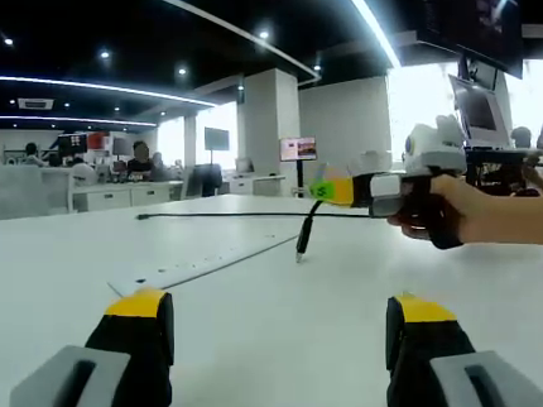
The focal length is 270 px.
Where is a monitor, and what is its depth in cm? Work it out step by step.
Position in the image: (296, 148)
Edge pixels: (280, 149), (316, 149)
Apparent size = 316 - 280 = 36 px
Physical size ≈ 57.4 cm
Depth = focal length * physical size / apparent size = 270 * 57.4 / 36 = 430.5 cm
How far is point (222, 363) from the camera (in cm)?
12.7
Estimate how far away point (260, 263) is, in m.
0.310
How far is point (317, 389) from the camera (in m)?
0.102
